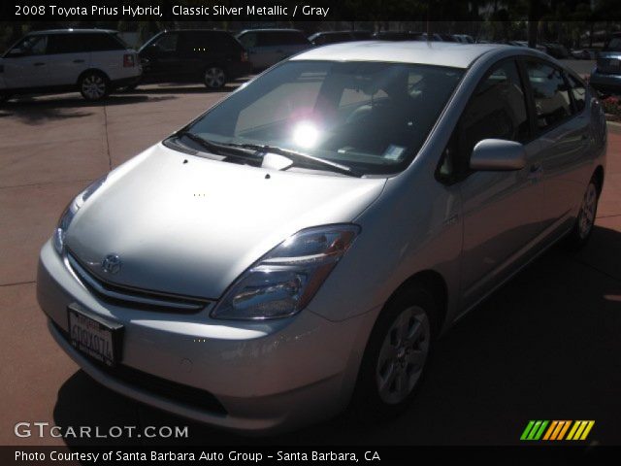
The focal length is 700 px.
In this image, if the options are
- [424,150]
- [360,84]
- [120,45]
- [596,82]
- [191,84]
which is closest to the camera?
[424,150]

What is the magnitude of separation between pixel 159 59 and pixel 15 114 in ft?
19.0

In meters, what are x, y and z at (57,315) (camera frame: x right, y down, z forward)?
(-1.12, 0.36, 3.09)

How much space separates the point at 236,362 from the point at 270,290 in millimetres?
306

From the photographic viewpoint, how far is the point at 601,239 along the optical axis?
5844 millimetres

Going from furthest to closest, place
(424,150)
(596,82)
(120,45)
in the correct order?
(120,45) → (596,82) → (424,150)

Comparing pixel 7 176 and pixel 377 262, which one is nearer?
pixel 377 262

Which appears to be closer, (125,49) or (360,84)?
(360,84)

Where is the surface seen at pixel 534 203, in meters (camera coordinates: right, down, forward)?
(1.34, -0.18, 4.18)

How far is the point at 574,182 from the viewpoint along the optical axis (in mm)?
4816

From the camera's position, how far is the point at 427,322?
3285mm

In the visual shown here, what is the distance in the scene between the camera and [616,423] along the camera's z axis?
3.28 metres

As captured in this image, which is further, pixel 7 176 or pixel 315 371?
pixel 7 176

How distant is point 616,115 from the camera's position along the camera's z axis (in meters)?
11.5

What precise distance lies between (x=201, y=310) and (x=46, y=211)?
4.52 m

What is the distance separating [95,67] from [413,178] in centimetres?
1532

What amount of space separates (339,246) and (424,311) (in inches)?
25.6

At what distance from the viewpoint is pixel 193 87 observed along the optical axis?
67.7ft

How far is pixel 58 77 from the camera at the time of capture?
16.8m

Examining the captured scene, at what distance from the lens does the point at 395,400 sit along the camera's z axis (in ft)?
10.5

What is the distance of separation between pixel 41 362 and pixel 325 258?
1.91m

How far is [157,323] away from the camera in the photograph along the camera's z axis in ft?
8.81

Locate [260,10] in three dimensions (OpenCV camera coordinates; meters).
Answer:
(-2.36, -10.53, 33.00)
